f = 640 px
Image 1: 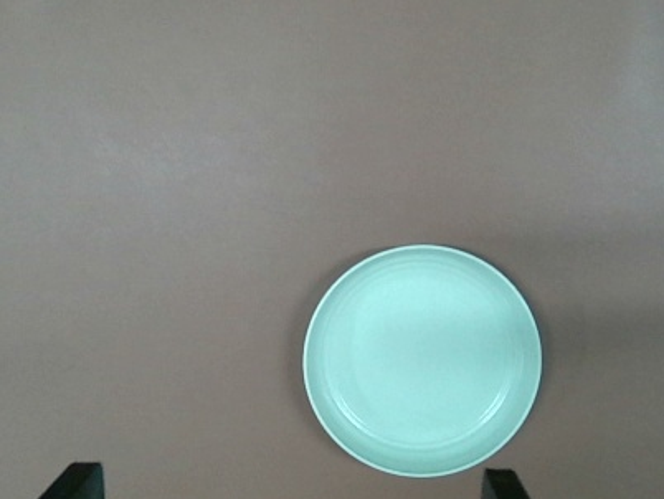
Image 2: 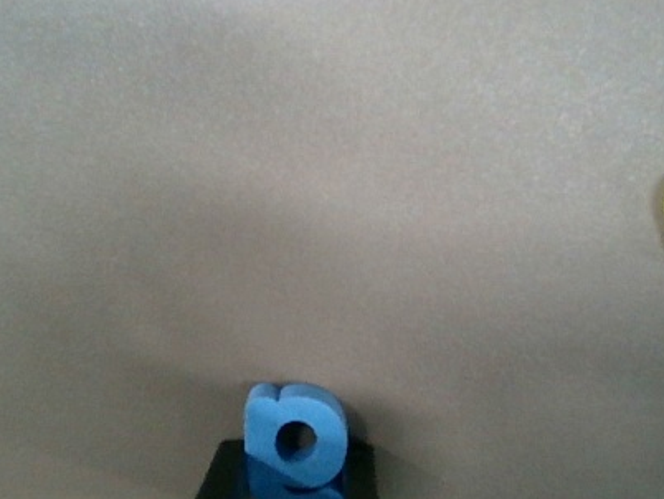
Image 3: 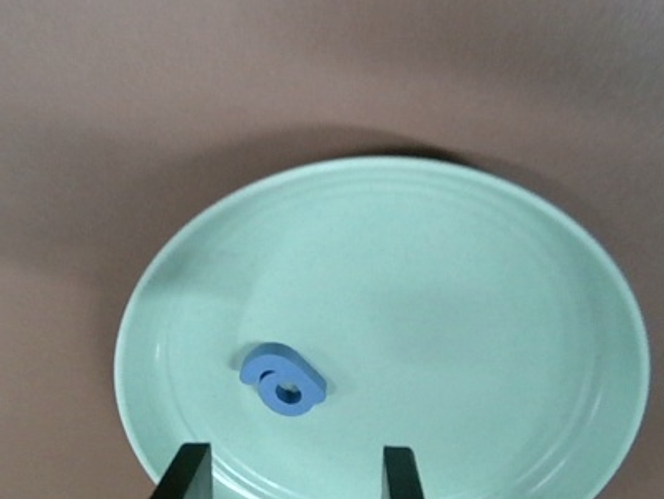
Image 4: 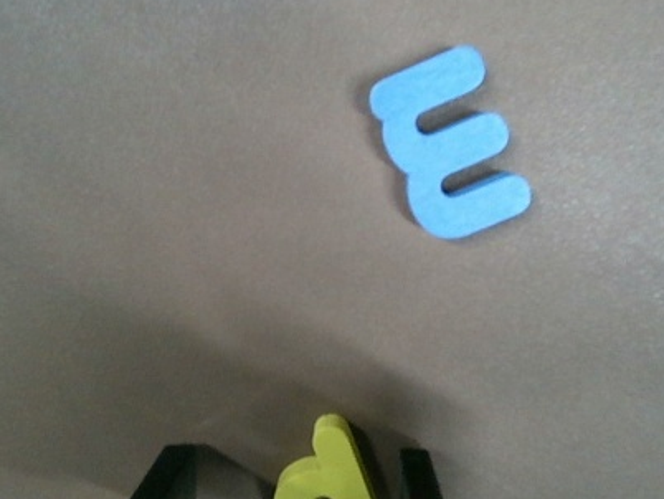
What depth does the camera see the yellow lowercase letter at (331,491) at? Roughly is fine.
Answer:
around 148 millimeters
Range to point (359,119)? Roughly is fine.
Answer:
around 137 millimeters
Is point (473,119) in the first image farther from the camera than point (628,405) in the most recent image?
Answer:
yep
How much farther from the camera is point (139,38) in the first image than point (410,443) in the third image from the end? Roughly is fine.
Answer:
397 millimeters
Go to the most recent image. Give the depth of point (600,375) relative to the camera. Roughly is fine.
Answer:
around 148 millimeters
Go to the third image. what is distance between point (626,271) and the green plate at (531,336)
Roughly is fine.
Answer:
around 44 millimeters
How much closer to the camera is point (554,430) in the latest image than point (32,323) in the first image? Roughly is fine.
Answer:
424 millimeters
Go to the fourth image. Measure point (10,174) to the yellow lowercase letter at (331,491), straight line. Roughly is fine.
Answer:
around 102 millimeters
